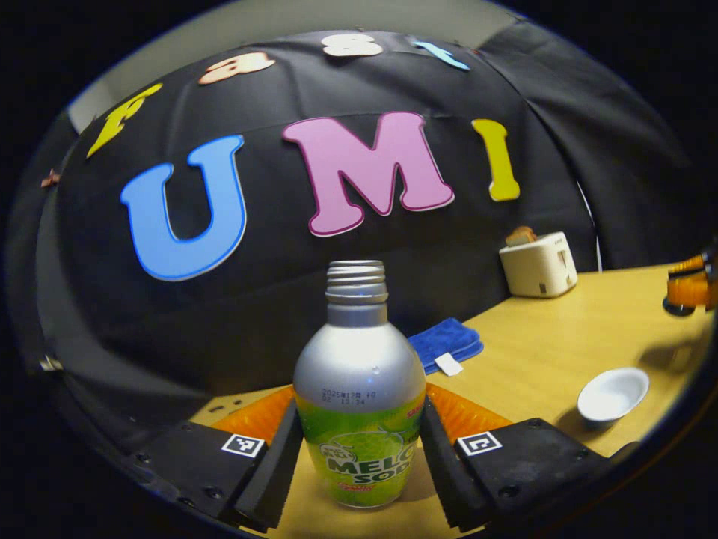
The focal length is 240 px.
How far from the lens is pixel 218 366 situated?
41.4 centimetres

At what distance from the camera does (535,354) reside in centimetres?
29.7

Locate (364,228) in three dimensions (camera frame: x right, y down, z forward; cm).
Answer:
(1.1, -9.4, 47.8)

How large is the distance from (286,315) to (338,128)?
46.6 centimetres

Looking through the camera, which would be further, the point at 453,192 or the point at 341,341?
the point at 453,192

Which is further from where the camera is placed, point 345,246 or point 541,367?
point 345,246

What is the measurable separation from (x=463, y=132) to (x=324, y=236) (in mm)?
518

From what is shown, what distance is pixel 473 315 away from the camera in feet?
1.899

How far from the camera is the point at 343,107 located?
1.451 ft

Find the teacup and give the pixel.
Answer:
(612, 394)

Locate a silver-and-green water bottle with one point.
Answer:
(359, 367)

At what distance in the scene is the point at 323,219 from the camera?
17.69 inches

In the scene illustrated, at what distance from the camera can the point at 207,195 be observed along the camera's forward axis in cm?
39.2

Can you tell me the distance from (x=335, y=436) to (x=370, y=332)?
56mm

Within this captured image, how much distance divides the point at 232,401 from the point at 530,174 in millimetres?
1114

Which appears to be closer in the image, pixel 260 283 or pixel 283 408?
pixel 283 408

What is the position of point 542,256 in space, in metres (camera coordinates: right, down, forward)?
(0.474, -0.041, 0.484)

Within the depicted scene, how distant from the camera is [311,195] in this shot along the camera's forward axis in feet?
1.468

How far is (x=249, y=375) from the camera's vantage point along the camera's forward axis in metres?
0.433
